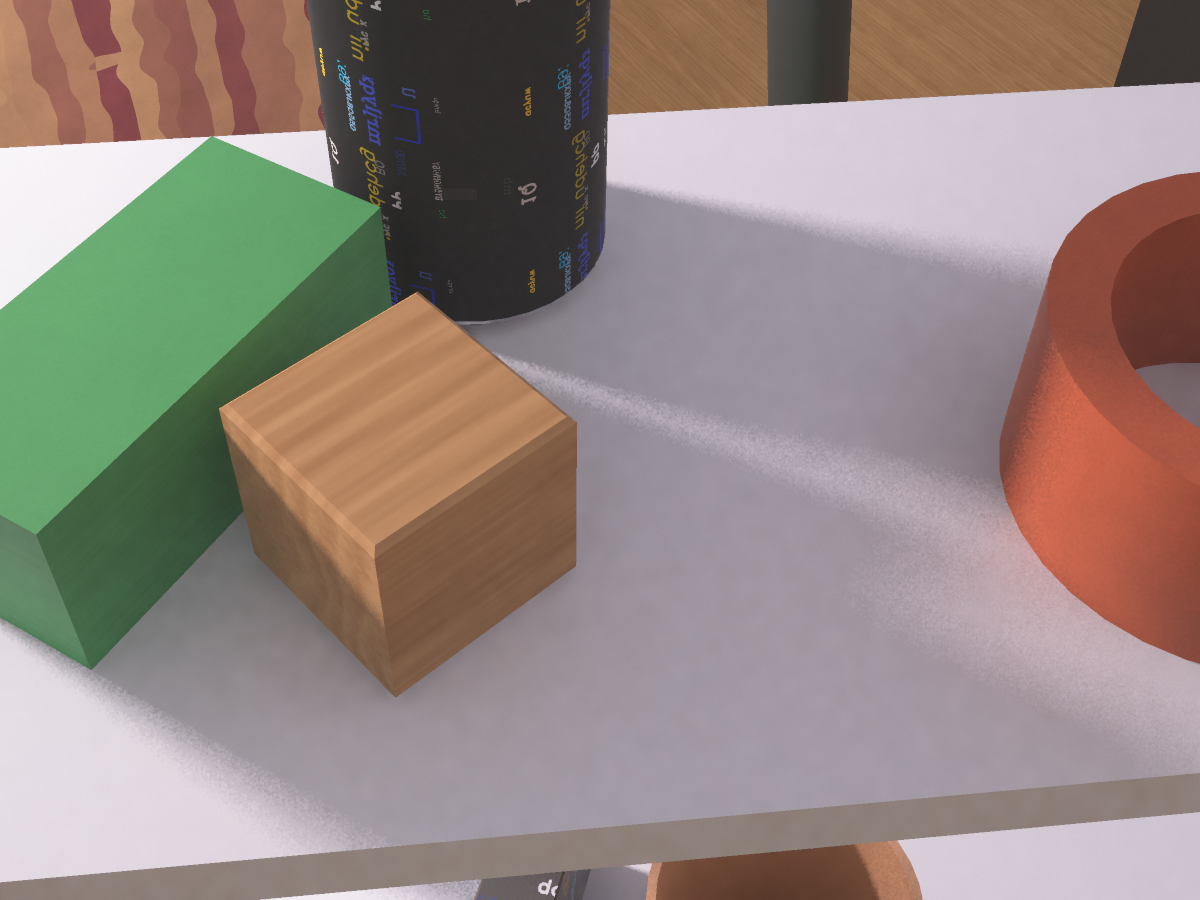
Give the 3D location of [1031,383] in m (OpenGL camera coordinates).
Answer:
(0.090, 0.014, -0.333)

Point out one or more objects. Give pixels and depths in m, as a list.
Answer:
- block (159, 379): 0.312 m

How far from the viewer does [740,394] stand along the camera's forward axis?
37.3 cm

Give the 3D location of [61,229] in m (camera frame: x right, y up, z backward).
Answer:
(-0.137, 0.056, -0.407)

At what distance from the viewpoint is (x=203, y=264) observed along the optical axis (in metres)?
0.334

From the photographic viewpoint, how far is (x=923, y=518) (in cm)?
34.9

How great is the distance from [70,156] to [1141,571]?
290mm

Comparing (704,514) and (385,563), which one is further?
(704,514)

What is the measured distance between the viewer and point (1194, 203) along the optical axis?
0.346 m

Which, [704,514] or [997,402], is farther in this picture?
[997,402]

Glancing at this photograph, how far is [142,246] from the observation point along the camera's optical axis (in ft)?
1.107

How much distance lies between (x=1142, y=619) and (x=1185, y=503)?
3.6cm

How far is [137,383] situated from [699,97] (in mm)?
2622

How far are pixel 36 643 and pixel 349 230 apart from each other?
10.7cm

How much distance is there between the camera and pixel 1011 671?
1.061ft

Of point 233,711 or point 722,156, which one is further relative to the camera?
point 722,156

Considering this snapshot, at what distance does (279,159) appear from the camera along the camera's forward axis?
1.398 feet

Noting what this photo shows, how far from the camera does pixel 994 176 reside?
1.397 ft
